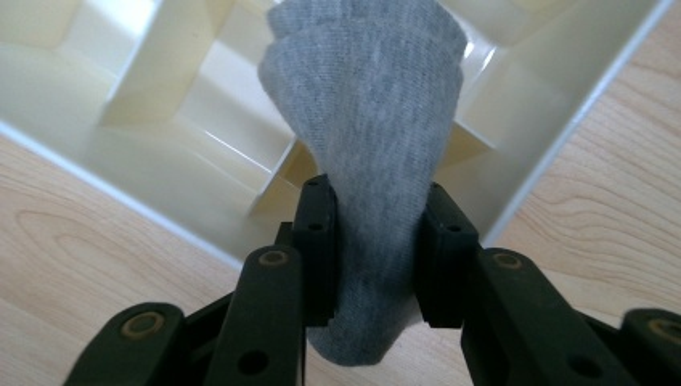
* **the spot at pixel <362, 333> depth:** 0.085m
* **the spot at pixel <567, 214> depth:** 0.168m
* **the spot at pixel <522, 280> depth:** 0.064m
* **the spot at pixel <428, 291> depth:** 0.080m
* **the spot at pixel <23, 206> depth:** 0.171m
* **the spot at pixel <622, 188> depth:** 0.166m
